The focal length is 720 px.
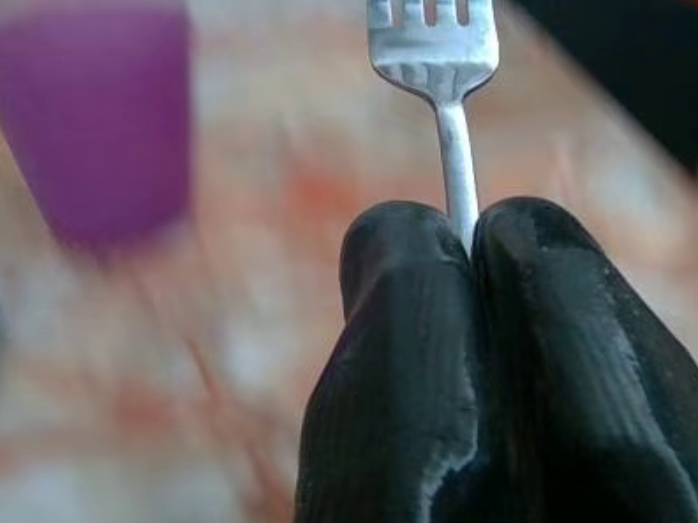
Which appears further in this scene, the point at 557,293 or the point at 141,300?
the point at 141,300

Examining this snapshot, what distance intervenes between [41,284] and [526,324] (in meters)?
0.217

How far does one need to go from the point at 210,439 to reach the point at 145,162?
0.097 metres

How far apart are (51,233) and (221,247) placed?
65 mm

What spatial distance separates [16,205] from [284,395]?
0.156m

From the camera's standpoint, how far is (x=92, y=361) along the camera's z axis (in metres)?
0.217

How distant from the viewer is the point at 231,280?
249 mm

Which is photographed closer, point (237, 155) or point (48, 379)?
point (48, 379)

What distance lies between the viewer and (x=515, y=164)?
1.056 ft

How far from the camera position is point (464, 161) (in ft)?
0.378

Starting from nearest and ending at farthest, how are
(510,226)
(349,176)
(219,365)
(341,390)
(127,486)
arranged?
(341,390), (510,226), (127,486), (219,365), (349,176)

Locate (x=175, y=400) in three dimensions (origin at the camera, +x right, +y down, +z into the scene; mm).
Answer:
(-49, 39, 203)

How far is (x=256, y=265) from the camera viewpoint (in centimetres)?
25.7

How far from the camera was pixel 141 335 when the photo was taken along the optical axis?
8.92 inches

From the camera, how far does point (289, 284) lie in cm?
24.7

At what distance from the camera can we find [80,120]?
0.222 meters

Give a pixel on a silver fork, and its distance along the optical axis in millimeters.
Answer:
(434, 55), 125 millimeters

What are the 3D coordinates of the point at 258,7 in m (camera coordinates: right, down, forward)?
(-0.067, -0.186, 0.522)
